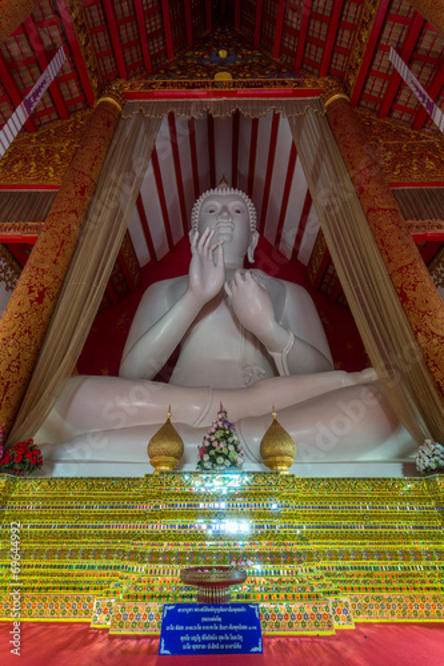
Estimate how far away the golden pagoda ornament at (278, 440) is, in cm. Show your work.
Edge pixels: (272, 406), (288, 474)
Physical size ≈ 33.2 cm
Size in pixels = √((288 - 272)² + (474 - 406)²) = 70 px
Focal length ≈ 460 px
Depth = focal length · physical size / size in pixels = 460 · 33.2 / 70 = 218.2 cm
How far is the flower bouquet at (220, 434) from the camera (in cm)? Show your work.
Edge pixels: (221, 403), (220, 471)
Physical size ≈ 33.0 cm
Size in pixels = √((221 - 220)² + (471 - 403)²) = 68 px
Depth = focal length · physical size / size in pixels = 460 · 33.0 / 68 = 223.2 cm
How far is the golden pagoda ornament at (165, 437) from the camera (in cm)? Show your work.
Edge pixels: (169, 406), (155, 472)
Physical size ≈ 32.1 cm
Size in pixels = √((169 - 155)² + (472 - 406)²) = 67 px
Depth = focal length · physical size / size in pixels = 460 · 32.1 / 67 = 220.4 cm
